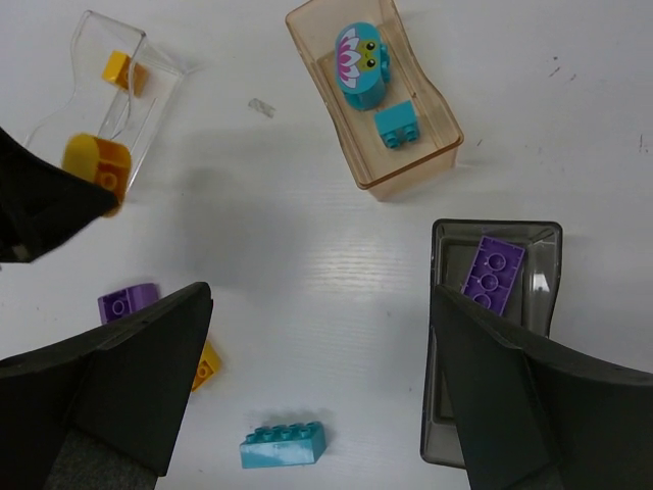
**Question:** What's the approach-axis offset to the tan container at pixel (370, 170) from the fingertips? A rough figure will do.
**Answer:** 8 inches

**Question:** which way to nudge the arm for the cyan lego at pixel (293, 444), left or right
**Answer:** Left

**Question:** Should the TCP slide left or right to align with the tan container at pixel (370, 170)?
**Answer:** Right

